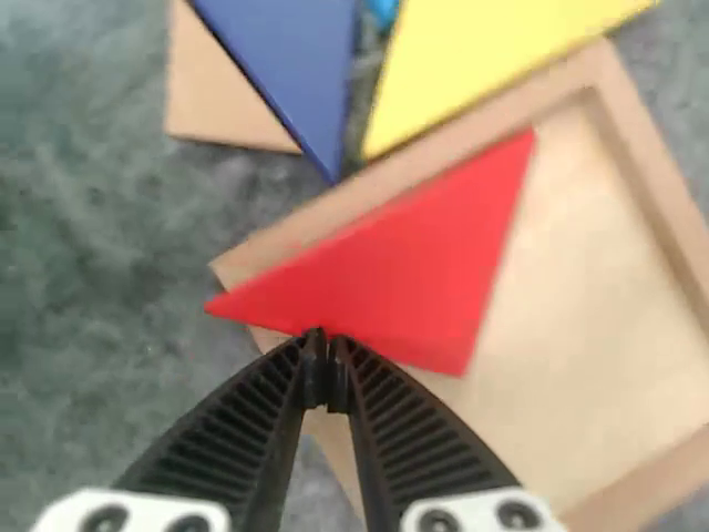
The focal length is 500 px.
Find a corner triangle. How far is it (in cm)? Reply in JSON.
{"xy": [388, 277], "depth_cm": 13.0}
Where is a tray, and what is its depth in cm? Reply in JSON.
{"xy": [620, 115], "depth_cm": 13.6}
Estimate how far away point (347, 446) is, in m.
0.136
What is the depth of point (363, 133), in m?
0.136
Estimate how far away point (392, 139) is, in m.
0.131
